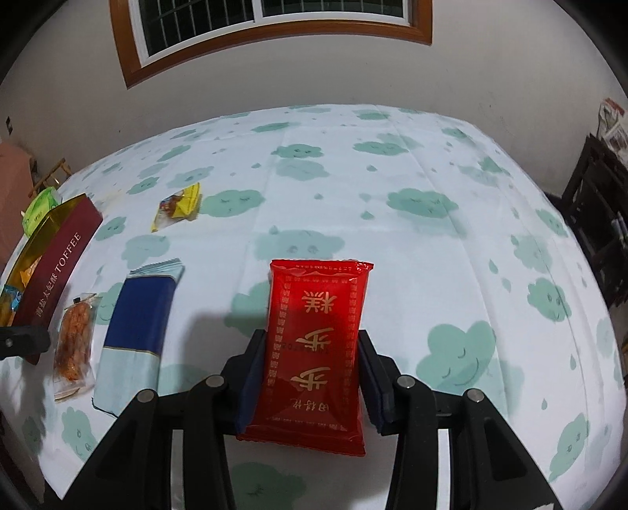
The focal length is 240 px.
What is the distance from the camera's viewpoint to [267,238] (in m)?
0.189

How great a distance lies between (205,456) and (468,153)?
423 mm

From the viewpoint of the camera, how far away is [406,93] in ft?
2.745

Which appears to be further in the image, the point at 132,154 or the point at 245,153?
the point at 132,154

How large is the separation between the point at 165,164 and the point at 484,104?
1.410 meters

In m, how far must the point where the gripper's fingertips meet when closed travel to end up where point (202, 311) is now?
0.078

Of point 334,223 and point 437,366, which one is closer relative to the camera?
point 437,366

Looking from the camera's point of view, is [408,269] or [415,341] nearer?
[415,341]

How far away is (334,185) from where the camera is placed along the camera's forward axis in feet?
0.743

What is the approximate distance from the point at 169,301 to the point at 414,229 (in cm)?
19.8

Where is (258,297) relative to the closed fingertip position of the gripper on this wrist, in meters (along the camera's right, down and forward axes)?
(-0.035, -0.019, 0.027)

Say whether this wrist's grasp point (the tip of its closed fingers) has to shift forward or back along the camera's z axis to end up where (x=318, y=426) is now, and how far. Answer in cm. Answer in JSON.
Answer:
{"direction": "back", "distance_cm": 3.9}

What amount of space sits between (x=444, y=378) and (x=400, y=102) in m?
1.207

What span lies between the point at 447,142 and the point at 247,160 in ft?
1.000

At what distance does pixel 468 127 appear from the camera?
1.180 feet

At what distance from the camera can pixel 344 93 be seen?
87.9cm

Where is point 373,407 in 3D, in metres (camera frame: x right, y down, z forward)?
(0.023, 0.048, 0.074)

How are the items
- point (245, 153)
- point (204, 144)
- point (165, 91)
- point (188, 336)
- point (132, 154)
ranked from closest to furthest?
point (188, 336)
point (245, 153)
point (204, 144)
point (132, 154)
point (165, 91)

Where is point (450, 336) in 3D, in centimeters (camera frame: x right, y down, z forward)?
(8.9, 4.1, 12.9)

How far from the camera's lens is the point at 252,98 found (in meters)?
0.903

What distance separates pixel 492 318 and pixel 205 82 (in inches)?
51.98

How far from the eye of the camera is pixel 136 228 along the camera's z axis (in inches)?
8.64

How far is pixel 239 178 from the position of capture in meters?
0.251

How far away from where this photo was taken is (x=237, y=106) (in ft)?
3.054

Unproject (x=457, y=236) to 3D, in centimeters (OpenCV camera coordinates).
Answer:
(12.7, -3.0, 17.7)

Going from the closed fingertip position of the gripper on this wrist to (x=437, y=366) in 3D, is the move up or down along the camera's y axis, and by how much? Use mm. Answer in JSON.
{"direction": "down", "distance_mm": 19}

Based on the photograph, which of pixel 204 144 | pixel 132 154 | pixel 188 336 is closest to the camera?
pixel 188 336
